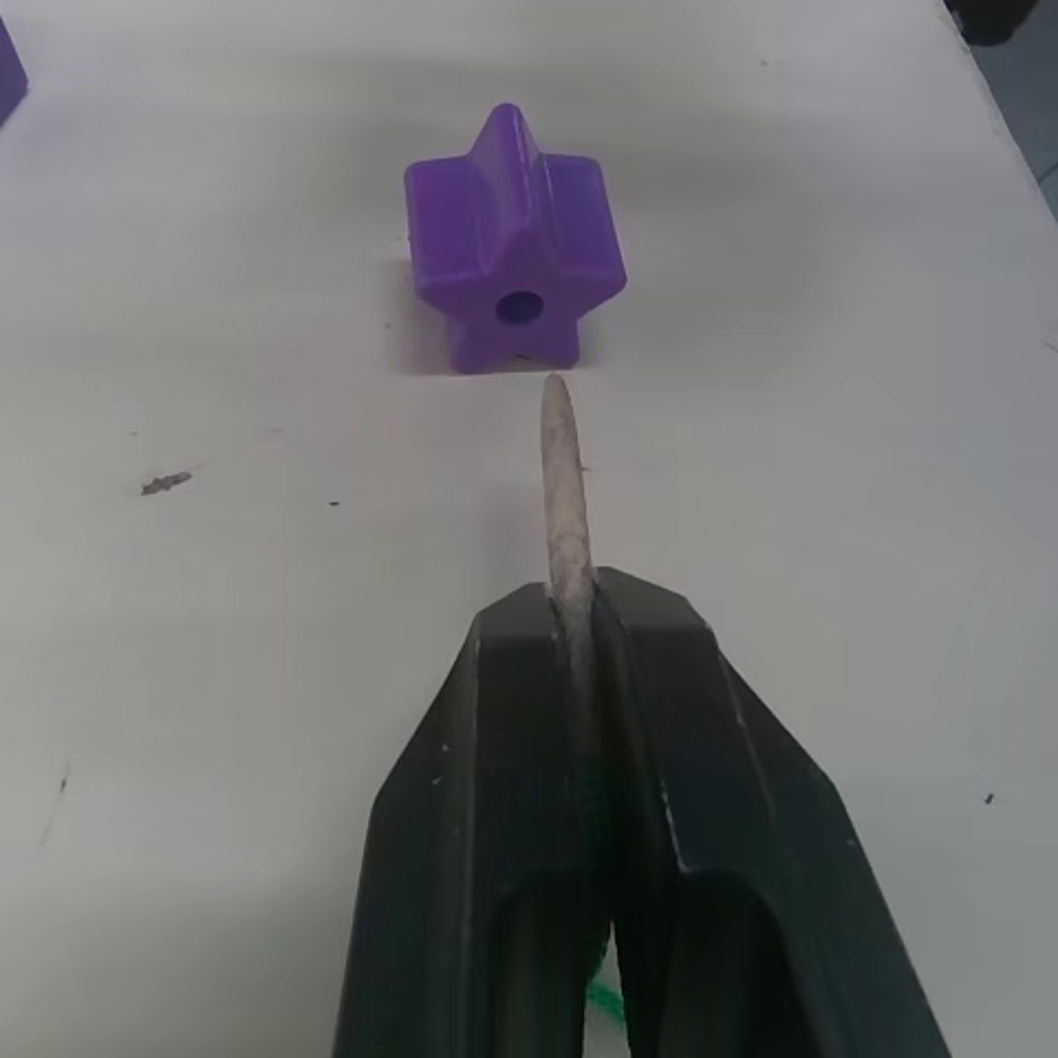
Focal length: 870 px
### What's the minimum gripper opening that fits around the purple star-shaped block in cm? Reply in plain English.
Looks like 3.2 centimetres.

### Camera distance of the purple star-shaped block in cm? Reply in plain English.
Roughly 12.2 centimetres.

